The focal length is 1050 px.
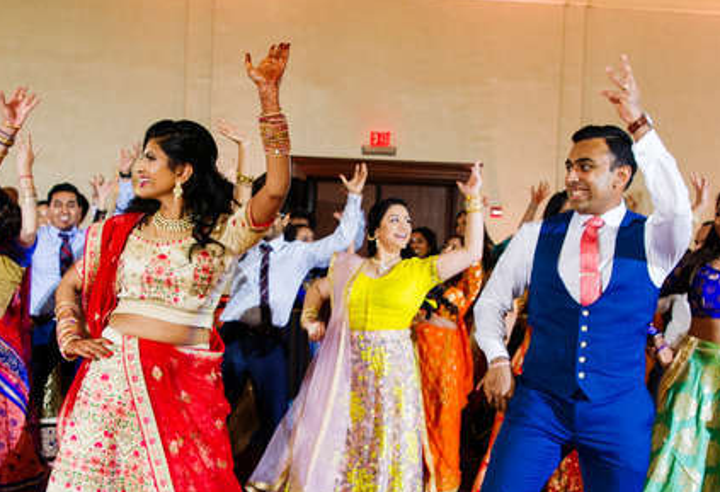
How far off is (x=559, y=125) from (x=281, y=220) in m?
5.57

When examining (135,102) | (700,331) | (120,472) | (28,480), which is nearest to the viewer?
(120,472)

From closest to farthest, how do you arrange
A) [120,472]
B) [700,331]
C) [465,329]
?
[120,472]
[700,331]
[465,329]

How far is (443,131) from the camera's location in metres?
9.67

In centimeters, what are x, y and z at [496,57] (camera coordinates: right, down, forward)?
(123, -171, 979)

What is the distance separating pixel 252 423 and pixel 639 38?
6.33 meters

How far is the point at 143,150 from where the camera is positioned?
8.62 feet

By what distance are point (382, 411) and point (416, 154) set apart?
18.6ft

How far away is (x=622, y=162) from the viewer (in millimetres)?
2845

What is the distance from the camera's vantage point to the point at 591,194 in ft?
9.25

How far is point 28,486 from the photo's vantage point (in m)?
4.71

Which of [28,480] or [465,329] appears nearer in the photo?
[28,480]

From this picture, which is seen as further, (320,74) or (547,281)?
(320,74)

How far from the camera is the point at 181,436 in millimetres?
2650

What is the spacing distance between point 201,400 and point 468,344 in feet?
11.3

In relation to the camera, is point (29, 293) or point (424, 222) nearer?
point (29, 293)

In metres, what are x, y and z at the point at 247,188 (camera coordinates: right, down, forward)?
(-0.39, -0.20, 3.66)

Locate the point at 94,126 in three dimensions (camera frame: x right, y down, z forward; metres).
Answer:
(-2.31, -1.03, 9.09)

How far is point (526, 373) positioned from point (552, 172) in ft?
23.3

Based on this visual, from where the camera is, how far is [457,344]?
5714 mm

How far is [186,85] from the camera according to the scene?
9209mm

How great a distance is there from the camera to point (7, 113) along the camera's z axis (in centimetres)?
290

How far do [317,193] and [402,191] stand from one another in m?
0.81
